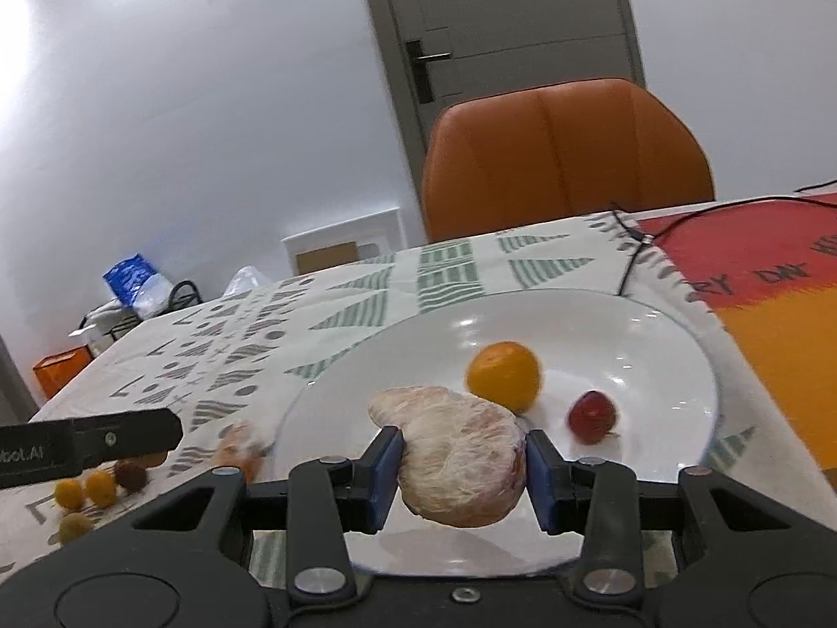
Question: If you subtract the horizontal image position of the small red fruit at 590,415 from that of the peeled pomelo segment at 460,455, measured from the left edge, is the result positive?
Answer: no

Question: If some code reports x(the peeled pomelo segment at 460,455) < x(the small red fruit at 590,415) for this photo, which way across the image, left or right, does its x-axis run?
Answer: right

Question: If the left half of the photo were blacked out, could you still see the part of the plate at 664,346?
Answer: yes

Question: With depth measured from the camera, does `depth(the peeled pomelo segment at 460,455) > depth(the small red fruit at 590,415)` hold?
Answer: no

